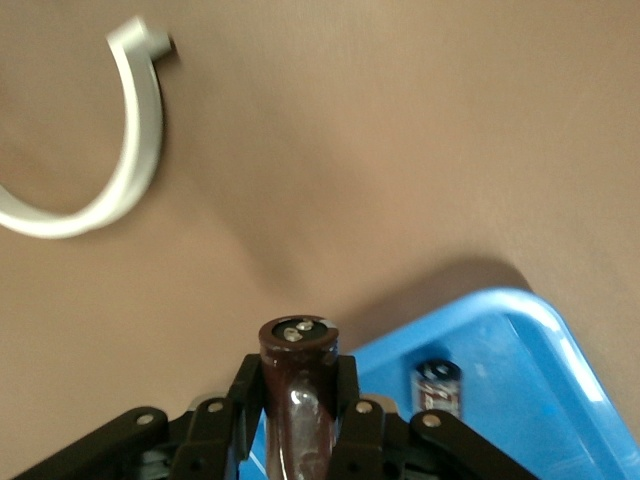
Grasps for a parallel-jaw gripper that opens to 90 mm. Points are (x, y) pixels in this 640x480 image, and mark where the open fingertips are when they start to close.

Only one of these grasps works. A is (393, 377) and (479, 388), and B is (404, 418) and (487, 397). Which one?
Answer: A

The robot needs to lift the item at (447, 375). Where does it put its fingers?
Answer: [[395, 381], [478, 382]]

